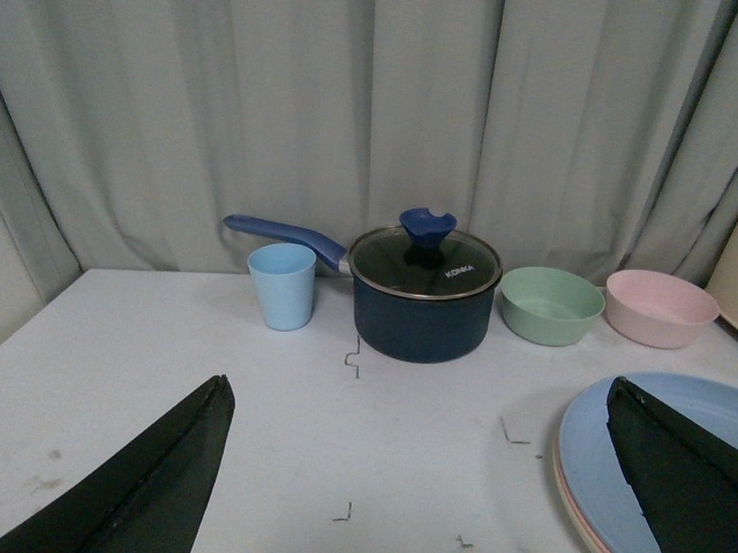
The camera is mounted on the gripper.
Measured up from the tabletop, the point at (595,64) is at 286 mm.
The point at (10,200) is 137 mm above the tabletop.
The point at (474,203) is 129 mm above the tabletop.
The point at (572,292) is 26 mm above the tabletop.
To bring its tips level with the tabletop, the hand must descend 259 mm.
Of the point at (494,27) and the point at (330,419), the point at (494,27) is higher.
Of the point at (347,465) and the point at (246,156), the point at (246,156) is higher.
